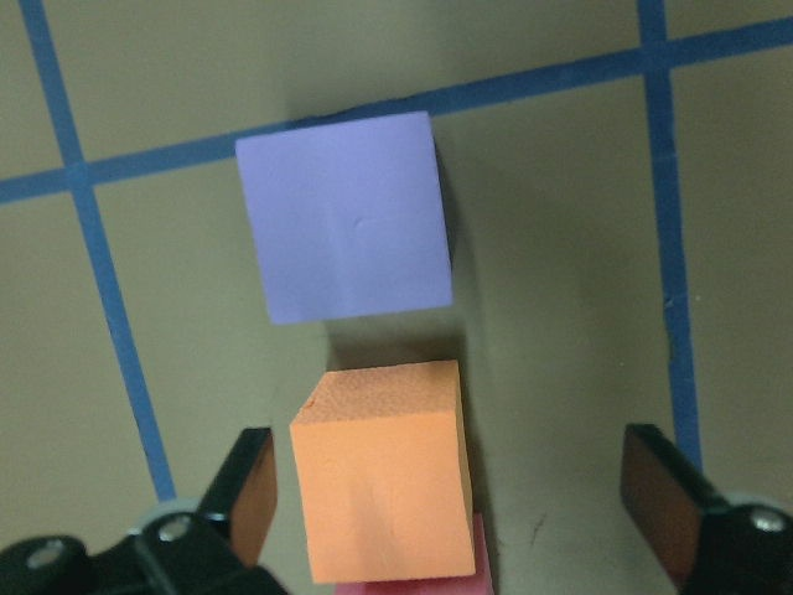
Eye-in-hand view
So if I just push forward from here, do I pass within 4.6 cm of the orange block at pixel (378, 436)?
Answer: Yes.
